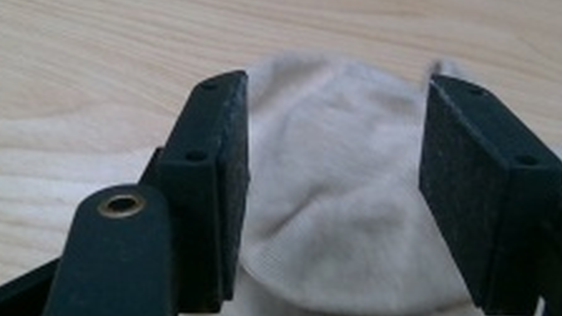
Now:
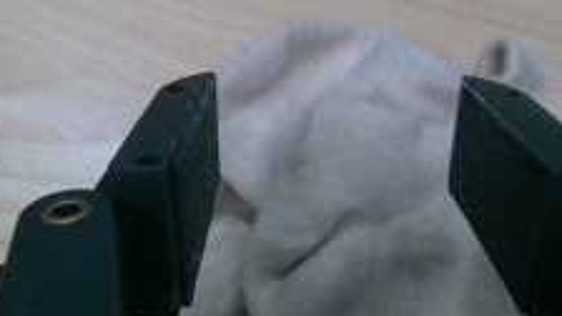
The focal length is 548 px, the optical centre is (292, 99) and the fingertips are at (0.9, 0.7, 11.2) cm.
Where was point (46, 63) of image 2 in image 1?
[82, 93]
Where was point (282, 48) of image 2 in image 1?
[269, 74]
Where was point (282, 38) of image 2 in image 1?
[268, 66]
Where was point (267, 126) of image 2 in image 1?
[258, 133]
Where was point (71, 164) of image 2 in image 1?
[105, 169]
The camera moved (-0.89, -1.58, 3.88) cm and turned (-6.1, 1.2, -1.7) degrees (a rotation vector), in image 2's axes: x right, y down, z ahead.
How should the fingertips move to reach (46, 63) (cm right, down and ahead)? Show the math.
In image 1: (82, 93)
Lens distortion: small
Corrected for the turn = (82, 93) rotated by (6.1, -1.2, 1.7) degrees = (68, 28)
Parallax in y = 28 − 63 = -35 px
Pixels from centre = 28 − 99 = -71 px
Depth = (focal length × move down − pixels from centre × move ahead) / parallax = (548 × (-1.58) − (-71) × 3.88) / (-35) = (-865.84 − (-275.48)) / (-35) = -590.36 / (-35) = 16.9 cm
Right of the camera = (x − centre x) × depth / focal length = (46 − 292) × 16.9 / 548 = -7.6 cm
Down from the camera = (y − centre y) × depth / focal length = (63 − 99) × 16.9 / 548 = -1.1 cm
Offset = (right, down, depth) − fingertips = (-7.6, -1.1, 16.9) − (0.9, 0.7, 11.2) = (-8.5, -1.8, 5.7) cm
If I closed now, would that point be between the fingertips? no
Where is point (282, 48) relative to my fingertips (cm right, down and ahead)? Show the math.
In image 1: (269, 74)
Lens distortion: small
Corrected for the turn = (269, 74) rotated by (6.1, -1.2, 1.7) degrees = (259, 14)
Parallax in y = 14 − 48 = -34 px
Pixels from centre = 14 − 99 = -85 px
Depth = (focal length × move down − pixels from centre × move ahead) / parallax = (548 × (-1.58) − (-85) × 3.88) / (-34) = (-865.84 − (-329.8)) / (-34) = -536.04 / (-34) = 15.8 cm
Right of the camera = (x − centre x) × depth / focal length = (282 − 292) × 15.8 / 548 = -0.3 cm
Down from the camera = (y − centre y) × depth / focal length = (48 − 99) × 15.8 / 548 = -1.5 cm
Offset = (right, down, depth) − fingertips = (-0.3, -1.5, 15.8) − (0.9, 0.7, 11.2) = (-1.2, -2.2, 4.6) cm
If I closed now, would that point be between the fingertips? no
